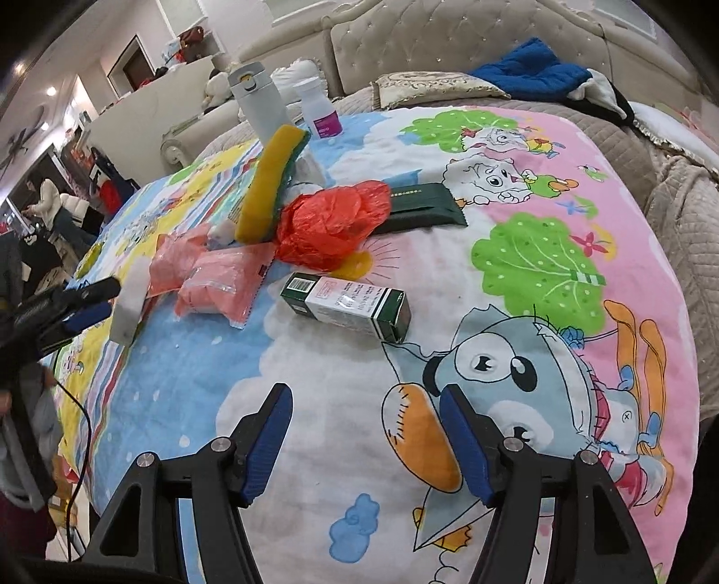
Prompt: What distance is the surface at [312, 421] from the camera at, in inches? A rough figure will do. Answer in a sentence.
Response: The range from the camera to the surface at [312, 421] is 5 in.

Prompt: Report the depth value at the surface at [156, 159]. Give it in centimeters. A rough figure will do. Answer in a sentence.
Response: Seen from the camera, the surface at [156, 159] lies at a depth of 116 cm.

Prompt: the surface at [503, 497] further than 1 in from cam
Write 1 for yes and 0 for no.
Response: 1

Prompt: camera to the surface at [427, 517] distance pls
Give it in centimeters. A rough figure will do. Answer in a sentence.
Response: The surface at [427, 517] is at a depth of 9 cm.

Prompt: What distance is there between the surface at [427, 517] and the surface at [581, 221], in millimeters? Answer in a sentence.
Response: The surface at [427, 517] and the surface at [581, 221] sit about 220 mm from each other.

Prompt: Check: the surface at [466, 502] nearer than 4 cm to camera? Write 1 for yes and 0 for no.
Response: 0

